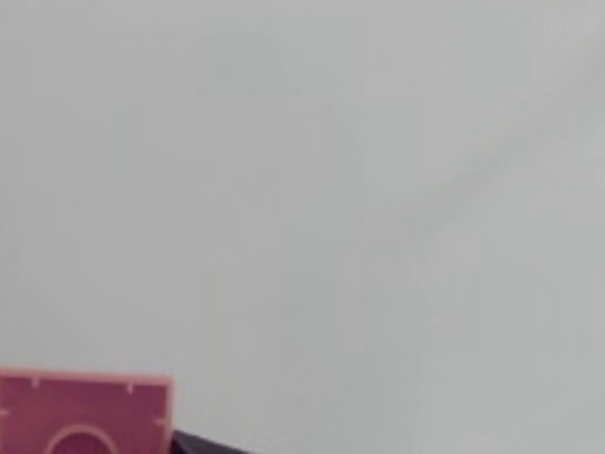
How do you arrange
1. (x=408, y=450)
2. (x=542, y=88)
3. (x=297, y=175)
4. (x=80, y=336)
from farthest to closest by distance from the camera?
(x=542, y=88) → (x=297, y=175) → (x=408, y=450) → (x=80, y=336)

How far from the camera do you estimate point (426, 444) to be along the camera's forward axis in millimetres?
192

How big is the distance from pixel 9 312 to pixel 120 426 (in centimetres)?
9.0

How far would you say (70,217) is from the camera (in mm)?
176

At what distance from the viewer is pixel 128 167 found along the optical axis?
18.9 cm

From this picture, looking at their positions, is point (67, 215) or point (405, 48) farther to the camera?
point (405, 48)

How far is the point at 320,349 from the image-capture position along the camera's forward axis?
18.9 cm

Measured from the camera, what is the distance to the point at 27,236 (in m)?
0.169

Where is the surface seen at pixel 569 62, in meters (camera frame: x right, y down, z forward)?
(0.152, -0.088, 0.297)

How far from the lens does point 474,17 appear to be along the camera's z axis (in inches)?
11.01

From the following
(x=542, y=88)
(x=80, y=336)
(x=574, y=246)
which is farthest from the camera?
(x=542, y=88)

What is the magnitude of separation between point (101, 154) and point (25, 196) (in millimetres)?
29

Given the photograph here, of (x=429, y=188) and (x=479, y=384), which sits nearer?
(x=479, y=384)

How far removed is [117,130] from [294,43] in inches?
3.23

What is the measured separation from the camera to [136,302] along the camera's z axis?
0.174 meters

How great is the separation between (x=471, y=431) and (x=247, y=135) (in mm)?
129

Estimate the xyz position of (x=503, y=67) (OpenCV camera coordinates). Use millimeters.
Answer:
(101, -75, 272)

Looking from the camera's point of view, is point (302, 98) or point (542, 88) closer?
point (302, 98)

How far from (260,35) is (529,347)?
0.157 metres

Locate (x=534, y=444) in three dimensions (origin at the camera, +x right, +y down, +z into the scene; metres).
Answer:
(0.095, 0.076, 0.209)

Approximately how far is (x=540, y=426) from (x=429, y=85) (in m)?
0.140

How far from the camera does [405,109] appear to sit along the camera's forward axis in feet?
0.782

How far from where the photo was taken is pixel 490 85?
0.865 feet
